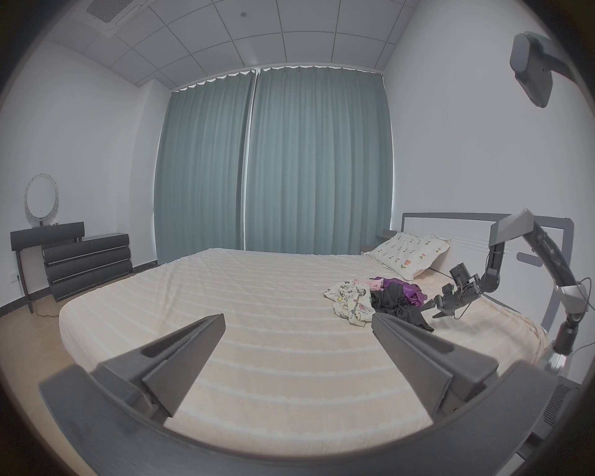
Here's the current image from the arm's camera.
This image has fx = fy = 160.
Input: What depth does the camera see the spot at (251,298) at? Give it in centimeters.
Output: approx. 68.0 centimeters
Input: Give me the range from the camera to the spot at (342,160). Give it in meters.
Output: approx. 1.737 meters
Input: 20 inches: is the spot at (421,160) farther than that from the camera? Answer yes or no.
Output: yes
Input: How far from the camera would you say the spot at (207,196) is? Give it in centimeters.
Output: approx. 188.8 centimeters
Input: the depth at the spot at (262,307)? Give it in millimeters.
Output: approx. 611 millimeters
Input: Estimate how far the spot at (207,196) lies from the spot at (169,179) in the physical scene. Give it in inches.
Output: approx. 29.6 inches
